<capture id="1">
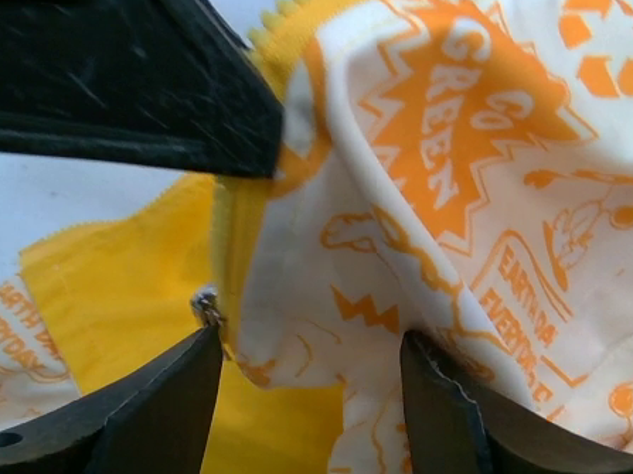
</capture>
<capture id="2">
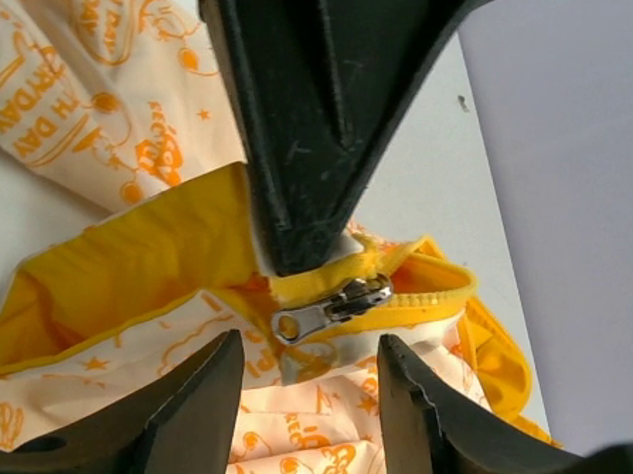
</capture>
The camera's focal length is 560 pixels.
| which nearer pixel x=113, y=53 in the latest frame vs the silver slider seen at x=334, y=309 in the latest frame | silver slider seen at x=334, y=309 in the latest frame |
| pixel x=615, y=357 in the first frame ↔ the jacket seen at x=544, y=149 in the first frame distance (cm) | 11 |
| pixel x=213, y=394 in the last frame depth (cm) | 11 |
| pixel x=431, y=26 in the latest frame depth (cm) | 14 |
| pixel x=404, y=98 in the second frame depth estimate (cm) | 14 |
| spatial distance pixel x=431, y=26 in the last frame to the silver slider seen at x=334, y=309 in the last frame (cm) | 8 |
